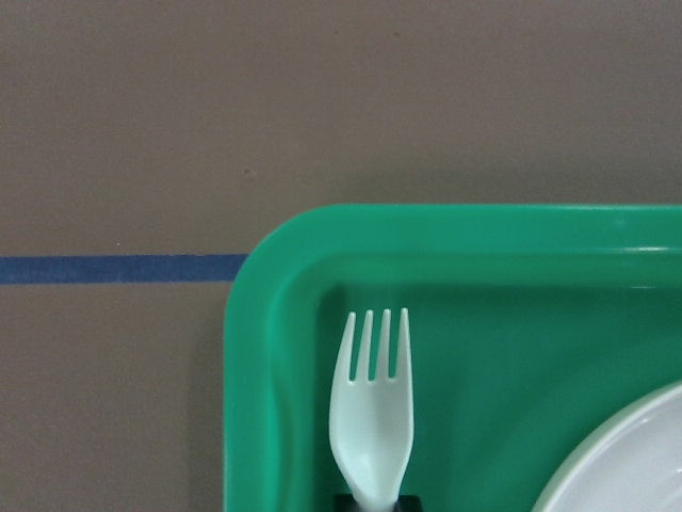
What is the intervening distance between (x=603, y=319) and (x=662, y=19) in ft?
0.356

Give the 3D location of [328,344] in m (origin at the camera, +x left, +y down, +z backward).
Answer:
(0.004, 0.030, -0.174)

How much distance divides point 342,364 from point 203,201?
0.252ft

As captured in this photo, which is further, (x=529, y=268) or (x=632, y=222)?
(x=529, y=268)

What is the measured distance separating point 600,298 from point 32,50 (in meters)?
0.224

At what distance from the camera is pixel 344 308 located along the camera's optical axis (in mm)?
174

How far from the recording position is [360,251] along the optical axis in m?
0.145

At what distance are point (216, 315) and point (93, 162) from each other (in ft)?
0.236

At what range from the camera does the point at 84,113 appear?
0.593 feet

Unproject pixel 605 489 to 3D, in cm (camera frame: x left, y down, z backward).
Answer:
(-8.8, 7.7, -16.3)

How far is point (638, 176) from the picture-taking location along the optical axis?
175 millimetres

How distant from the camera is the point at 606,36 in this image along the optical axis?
0.175 meters

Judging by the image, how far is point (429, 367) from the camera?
17.4cm

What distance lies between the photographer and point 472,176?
176 mm

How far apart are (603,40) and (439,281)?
10.4cm

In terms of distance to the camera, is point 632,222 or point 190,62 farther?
point 190,62

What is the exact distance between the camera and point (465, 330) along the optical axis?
0.571ft

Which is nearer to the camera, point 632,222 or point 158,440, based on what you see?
point 632,222

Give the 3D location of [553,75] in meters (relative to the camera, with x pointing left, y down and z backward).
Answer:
(-0.076, -0.065, -0.176)

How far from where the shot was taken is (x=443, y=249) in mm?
144

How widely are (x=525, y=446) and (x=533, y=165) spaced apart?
99mm
